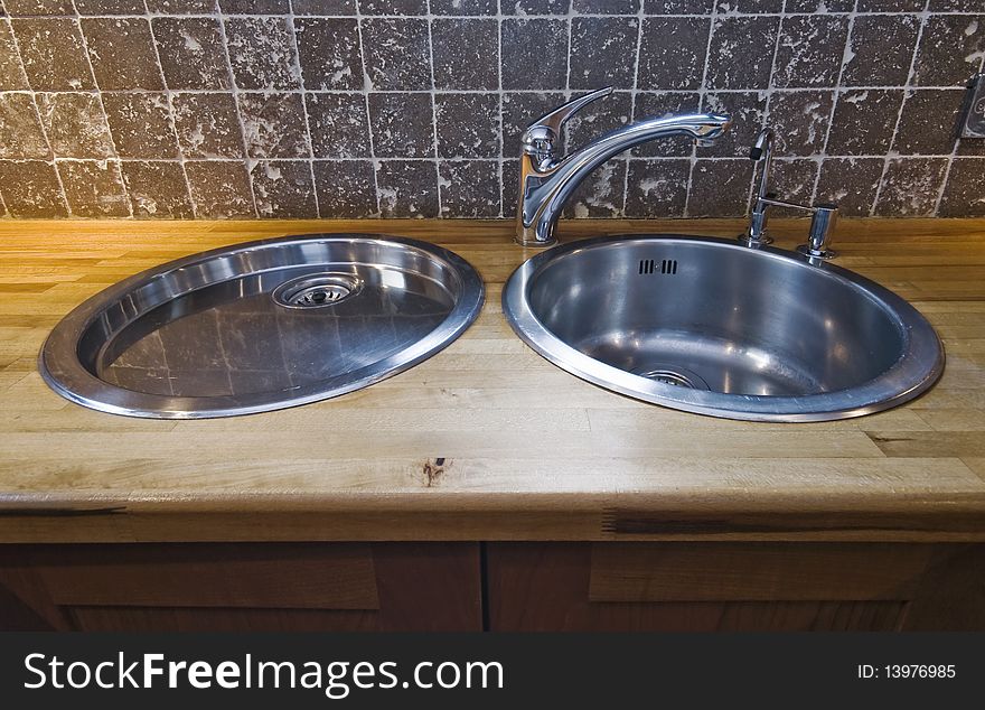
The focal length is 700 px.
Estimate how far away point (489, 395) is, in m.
0.579
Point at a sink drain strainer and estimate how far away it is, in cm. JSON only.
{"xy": [316, 290], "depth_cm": 86.0}
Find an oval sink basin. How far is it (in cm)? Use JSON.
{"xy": [261, 325], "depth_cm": 80.2}
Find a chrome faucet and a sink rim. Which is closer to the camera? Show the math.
Chrome faucet: pixel (574, 167), depth ≈ 79.2 cm
Sink rim: pixel (216, 407), depth ≈ 56.8 cm
Comparison: 56.8 < 79.2
Answer: sink rim
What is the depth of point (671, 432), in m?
0.534
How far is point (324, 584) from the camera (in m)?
0.538
